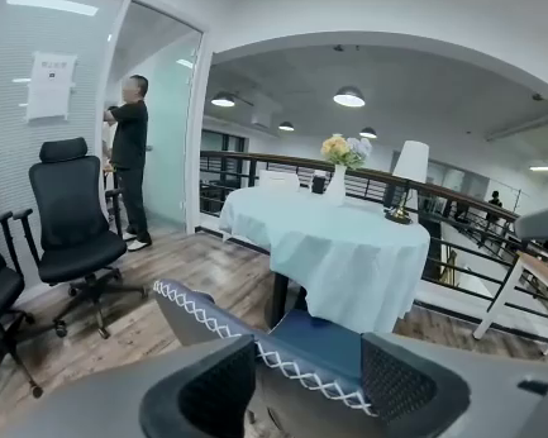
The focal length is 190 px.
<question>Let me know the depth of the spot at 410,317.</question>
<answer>109.5cm</answer>
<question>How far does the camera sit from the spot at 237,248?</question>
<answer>206.3cm</answer>
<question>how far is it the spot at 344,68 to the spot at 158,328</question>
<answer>519.2cm</answer>
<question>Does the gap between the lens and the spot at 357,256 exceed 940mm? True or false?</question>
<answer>false</answer>
